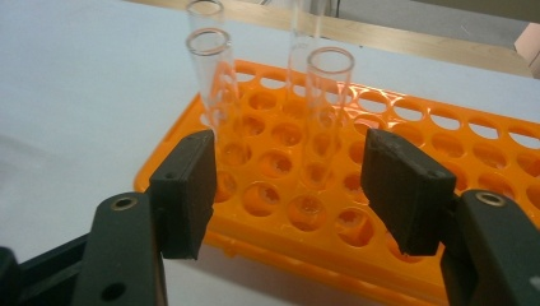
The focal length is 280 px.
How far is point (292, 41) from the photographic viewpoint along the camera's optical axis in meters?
0.14

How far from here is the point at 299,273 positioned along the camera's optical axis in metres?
0.14

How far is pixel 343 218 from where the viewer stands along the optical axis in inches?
5.10

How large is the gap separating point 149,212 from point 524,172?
18.2 cm

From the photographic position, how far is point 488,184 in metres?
0.14

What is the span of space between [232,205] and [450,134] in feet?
0.43

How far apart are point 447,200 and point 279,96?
0.404ft

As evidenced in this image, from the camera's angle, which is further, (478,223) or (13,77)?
(13,77)

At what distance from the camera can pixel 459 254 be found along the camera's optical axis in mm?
70

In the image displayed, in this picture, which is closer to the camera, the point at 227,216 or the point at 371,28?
the point at 227,216

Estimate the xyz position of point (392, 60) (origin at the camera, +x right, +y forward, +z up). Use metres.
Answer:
(0.132, 0.294, 0.100)

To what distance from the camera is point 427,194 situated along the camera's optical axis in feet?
0.24

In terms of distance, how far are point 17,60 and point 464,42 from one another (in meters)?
0.52

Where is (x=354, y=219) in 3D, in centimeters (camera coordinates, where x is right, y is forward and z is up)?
(4.0, 13.0, -3.1)

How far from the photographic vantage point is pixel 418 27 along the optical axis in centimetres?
175.5

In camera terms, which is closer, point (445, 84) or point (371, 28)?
point (445, 84)

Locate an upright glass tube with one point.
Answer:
[327, 107]

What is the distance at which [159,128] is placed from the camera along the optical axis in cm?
22.4
